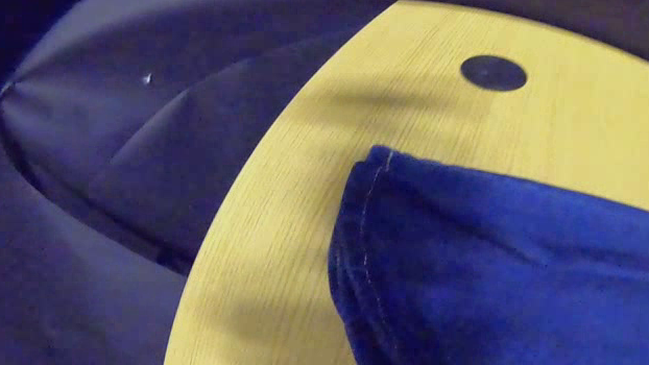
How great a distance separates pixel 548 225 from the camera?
0.163m

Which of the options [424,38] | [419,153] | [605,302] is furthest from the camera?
[424,38]

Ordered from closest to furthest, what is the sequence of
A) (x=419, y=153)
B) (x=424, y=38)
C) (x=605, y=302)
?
(x=605, y=302), (x=419, y=153), (x=424, y=38)

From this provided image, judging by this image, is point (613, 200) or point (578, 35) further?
point (578, 35)

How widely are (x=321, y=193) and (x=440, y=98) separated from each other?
11.9cm

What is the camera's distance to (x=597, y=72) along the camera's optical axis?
0.721 ft

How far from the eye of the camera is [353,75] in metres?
0.273

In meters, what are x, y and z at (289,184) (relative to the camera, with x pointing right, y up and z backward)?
(-0.024, 0.000, -0.227)

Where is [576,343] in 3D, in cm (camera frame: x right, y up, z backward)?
(13.3, -9.7, -12.2)

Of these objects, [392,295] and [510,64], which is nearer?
[392,295]

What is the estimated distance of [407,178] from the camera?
0.672 feet

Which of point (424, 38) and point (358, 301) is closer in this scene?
point (358, 301)

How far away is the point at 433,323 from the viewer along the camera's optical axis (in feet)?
0.510

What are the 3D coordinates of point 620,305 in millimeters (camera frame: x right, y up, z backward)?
(169, -75, -124)

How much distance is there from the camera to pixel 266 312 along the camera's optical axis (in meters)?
0.190

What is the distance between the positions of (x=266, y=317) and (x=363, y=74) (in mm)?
219

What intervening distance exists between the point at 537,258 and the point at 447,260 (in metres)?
0.055

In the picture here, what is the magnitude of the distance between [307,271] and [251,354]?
6.9 centimetres

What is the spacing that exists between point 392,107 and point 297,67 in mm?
159

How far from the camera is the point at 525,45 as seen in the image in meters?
0.253

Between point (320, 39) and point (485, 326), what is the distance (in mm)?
356

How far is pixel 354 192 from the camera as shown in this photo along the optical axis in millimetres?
210

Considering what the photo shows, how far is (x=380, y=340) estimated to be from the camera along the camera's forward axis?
0.498 ft
